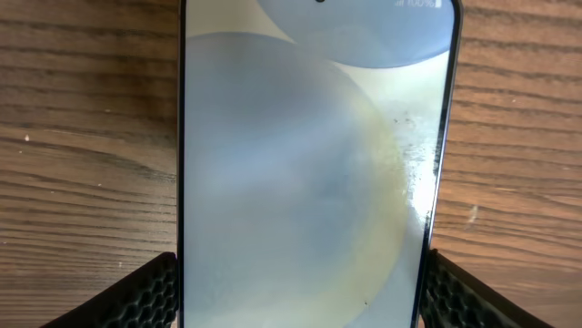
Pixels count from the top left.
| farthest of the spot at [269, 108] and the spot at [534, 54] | The spot at [534, 54]. |
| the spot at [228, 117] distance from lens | 8.1 centimeters. |
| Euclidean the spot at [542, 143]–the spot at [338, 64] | 11.7 centimeters. |
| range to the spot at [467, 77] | 11.1 centimeters. |
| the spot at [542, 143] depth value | 13.3 centimeters. |
